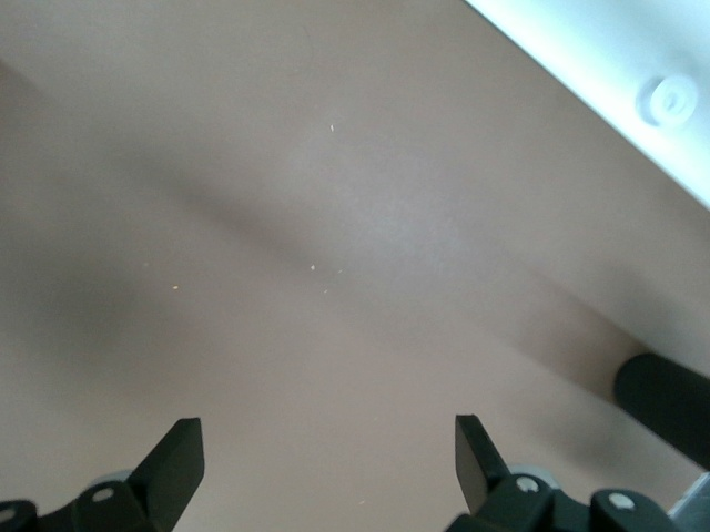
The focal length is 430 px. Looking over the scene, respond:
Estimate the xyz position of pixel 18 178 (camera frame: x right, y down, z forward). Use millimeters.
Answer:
(-395, -103, 494)

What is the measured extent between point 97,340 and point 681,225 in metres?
0.77

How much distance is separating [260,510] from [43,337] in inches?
14.28

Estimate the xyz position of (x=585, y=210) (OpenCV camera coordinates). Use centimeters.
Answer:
(29.5, -7.5, 55.4)

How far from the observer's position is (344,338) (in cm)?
55.9

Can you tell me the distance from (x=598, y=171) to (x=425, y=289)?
10.60 inches

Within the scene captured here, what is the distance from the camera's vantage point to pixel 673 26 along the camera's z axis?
1.709 feet

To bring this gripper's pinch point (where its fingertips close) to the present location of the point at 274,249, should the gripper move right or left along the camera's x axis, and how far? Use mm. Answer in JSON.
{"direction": "left", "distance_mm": 92}

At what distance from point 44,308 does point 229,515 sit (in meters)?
0.36

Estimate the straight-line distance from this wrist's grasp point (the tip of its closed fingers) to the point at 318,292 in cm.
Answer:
38.5

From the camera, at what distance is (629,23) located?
519 millimetres

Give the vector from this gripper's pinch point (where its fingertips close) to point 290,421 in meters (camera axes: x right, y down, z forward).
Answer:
(-0.080, 0.146, 0.409)

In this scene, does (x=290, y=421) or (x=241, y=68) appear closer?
(x=241, y=68)

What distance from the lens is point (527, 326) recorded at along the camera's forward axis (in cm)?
57.6

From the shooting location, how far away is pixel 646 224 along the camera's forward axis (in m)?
0.56

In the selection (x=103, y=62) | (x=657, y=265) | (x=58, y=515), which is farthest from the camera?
(x=657, y=265)

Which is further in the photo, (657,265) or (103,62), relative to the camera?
(657,265)

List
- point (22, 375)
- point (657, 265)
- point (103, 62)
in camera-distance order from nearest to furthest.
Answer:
1. point (103, 62)
2. point (22, 375)
3. point (657, 265)

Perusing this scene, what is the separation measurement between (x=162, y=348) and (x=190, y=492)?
449 millimetres

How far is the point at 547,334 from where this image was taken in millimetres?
580

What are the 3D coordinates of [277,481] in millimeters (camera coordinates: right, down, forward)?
(-110, 294, 587)

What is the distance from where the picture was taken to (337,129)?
51.4 cm

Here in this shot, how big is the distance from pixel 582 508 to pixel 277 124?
0.49 meters

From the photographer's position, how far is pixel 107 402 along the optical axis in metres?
0.55

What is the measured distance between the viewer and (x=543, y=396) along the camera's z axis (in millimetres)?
596

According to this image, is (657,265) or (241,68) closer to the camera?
(241,68)

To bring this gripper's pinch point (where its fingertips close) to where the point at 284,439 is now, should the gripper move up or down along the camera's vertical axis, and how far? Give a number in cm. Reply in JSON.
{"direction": "down", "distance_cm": 17.2}
